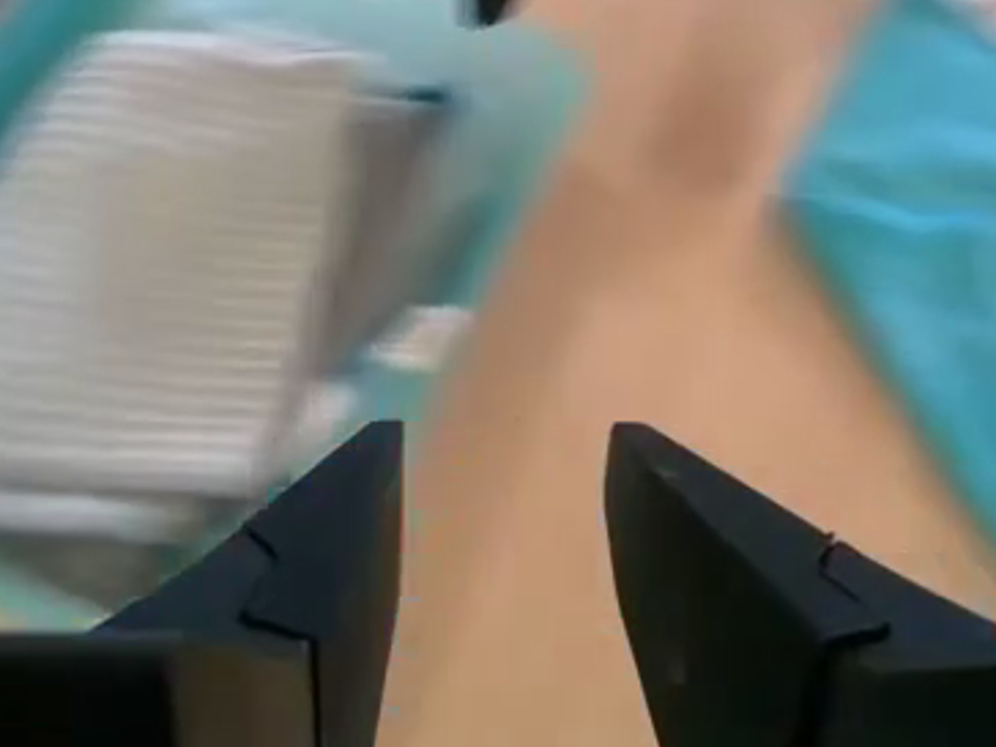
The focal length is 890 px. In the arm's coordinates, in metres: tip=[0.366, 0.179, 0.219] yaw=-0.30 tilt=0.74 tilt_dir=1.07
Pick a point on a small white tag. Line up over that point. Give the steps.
Small white tag: pixel (411, 351)
Going straight down, the gripper lands at: (346, 587)
Gap right in the image ≈ 0.013 m
Gap up in the image ≈ 0.068 m
Image right, in the arm's axes = (cos(yaw), sin(yaw)) = (cos(-0.30), sin(-0.30)) = (0.955, -0.296)
Image up, in the arm's axes = (-sin(yaw), cos(yaw)) = (0.296, 0.955)
Move = gap right * image right + gap up * image up = 0.013 * (0.955, -0.296) + 0.068 * (0.296, 0.955) = (0.033, 0.061) m
Target = tip + move = (0.366, 0.179) + (0.033, 0.061) = (0.399, 0.240) m
Distance to move = sqrt(0.033^2 + 0.061^2) = 0.069 m
Lined up before moving (within 0.02 m)? 0.069 >= 0.02, so no
